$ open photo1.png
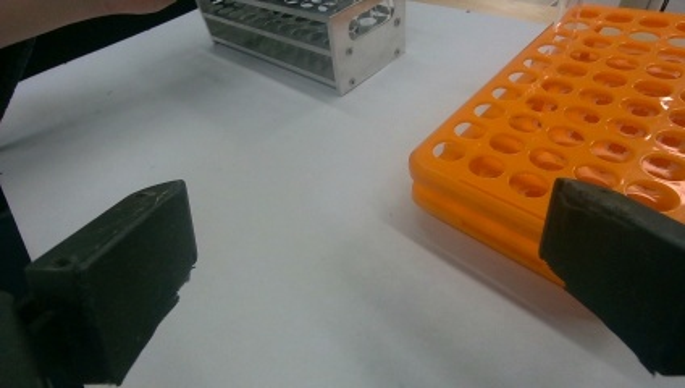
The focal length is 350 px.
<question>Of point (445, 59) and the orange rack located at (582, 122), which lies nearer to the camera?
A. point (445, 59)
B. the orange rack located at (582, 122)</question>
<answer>B</answer>
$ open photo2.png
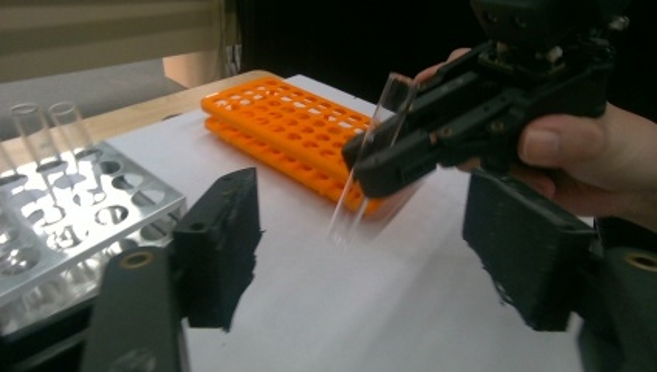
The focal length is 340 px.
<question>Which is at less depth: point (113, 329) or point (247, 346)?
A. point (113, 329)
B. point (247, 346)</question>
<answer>A</answer>
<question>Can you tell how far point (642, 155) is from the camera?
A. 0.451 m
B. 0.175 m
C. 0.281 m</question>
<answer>B</answer>
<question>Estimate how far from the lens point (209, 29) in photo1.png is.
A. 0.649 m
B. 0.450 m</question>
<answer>B</answer>
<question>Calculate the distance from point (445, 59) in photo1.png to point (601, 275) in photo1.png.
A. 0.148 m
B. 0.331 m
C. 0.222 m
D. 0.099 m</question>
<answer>B</answer>
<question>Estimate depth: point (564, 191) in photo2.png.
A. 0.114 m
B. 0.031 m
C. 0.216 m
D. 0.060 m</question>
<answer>C</answer>
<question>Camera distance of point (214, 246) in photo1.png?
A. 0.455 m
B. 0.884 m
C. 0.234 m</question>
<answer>C</answer>
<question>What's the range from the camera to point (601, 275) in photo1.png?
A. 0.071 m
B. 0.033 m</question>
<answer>A</answer>
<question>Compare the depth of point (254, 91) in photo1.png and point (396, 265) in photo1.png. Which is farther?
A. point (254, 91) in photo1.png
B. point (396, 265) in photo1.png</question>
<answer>A</answer>
